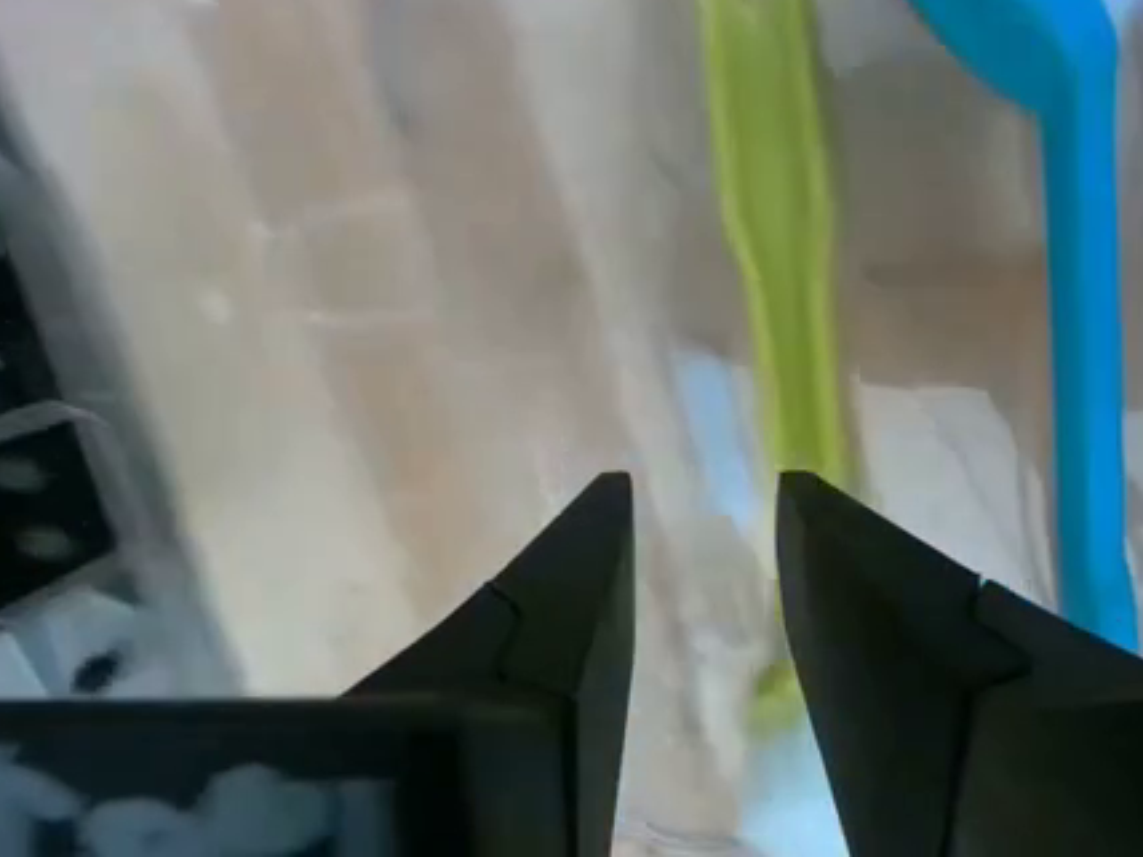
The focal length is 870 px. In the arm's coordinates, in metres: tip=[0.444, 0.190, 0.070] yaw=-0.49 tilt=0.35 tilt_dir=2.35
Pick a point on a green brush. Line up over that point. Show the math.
Green brush: at (767, 246)
Going straight down, the gripper lands at: (815, 377)
Gap right in the image ≈ -0.011 m
Gap up in the image ≈ 0.026 m
Image right, in the arm's axes = (cos(yaw), sin(yaw)) = (cos(-0.49), sin(-0.49)) = (0.882, -0.471)
Image up, in the arm's axes = (-sin(yaw), cos(yaw)) = (0.471, 0.882)
Move = gap right · image right + gap up · image up = -0.011 · (0.882, -0.471) + 0.026 · (0.471, 0.882) = (0.003, 0.028) m
Target = tip + move = (0.444, 0.190) + (0.003, 0.028) = (0.447, 0.218) m
Length of the move = √(0.003² + 0.028²) = 0.028 m
Lined up to begin with (within 0.02 m)? 0.028 ≥ 0.02, so no
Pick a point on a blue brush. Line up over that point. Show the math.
Blue brush: at (1058, 193)
Going straight down, the gripper lands at: (815, 377)
Gap right in the image ≈ 0.040 m
Gap up in the image ≈ 0.038 m
Image right, in the arm's axes = (cos(yaw), sin(yaw)) = (cos(-0.49), sin(-0.49)) = (0.882, -0.471)
Image up, in the arm's axes = (-sin(yaw), cos(yaw)) = (0.471, 0.882)
Move = gap right · image right + gap up · image up = 0.040 · (0.882, -0.471) + 0.038 · (0.471, 0.882) = (0.053, 0.015) m
Target = tip + move = (0.444, 0.190) + (0.053, 0.015) = (0.497, 0.205) m
Length of the move = √(0.053² + 0.015²) = 0.055 m
Lined up to begin with (within 0.02 m)? 0.055 ≥ 0.02, so no
